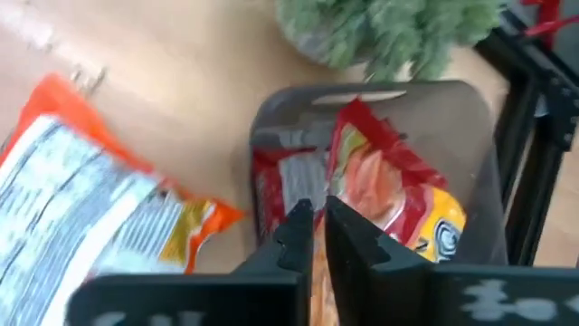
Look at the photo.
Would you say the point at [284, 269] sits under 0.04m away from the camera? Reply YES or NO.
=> NO
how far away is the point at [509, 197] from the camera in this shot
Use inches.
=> 10.1in
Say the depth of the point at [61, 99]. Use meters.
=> 0.145m
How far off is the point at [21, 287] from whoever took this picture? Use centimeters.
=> 12.2cm
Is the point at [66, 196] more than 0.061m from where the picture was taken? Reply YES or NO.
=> YES
